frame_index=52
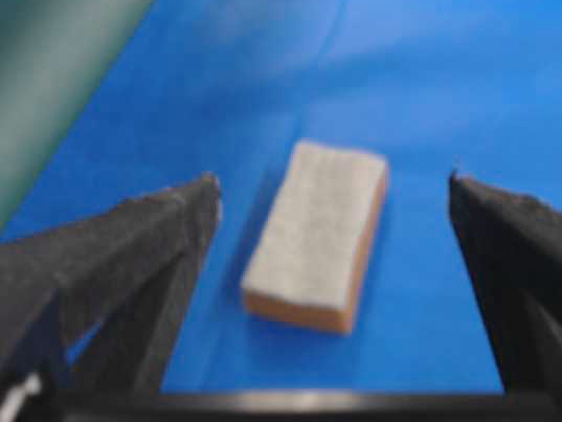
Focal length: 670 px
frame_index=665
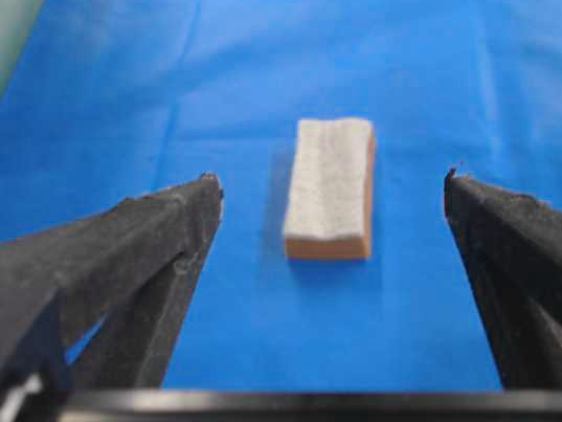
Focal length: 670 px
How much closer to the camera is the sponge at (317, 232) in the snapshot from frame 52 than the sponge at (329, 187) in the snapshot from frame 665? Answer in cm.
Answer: 11.6 cm
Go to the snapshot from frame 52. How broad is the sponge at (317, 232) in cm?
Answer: about 5.9 cm
